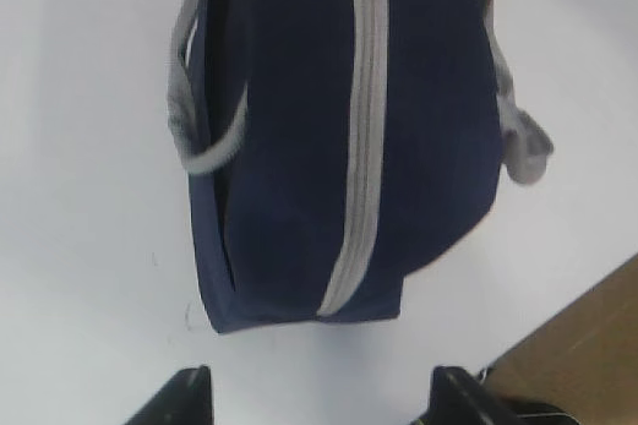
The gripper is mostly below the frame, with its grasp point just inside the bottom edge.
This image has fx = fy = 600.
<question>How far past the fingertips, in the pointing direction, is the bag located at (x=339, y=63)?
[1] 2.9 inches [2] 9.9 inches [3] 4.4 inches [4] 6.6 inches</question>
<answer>4</answer>
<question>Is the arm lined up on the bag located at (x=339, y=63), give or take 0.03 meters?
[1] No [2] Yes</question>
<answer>1</answer>
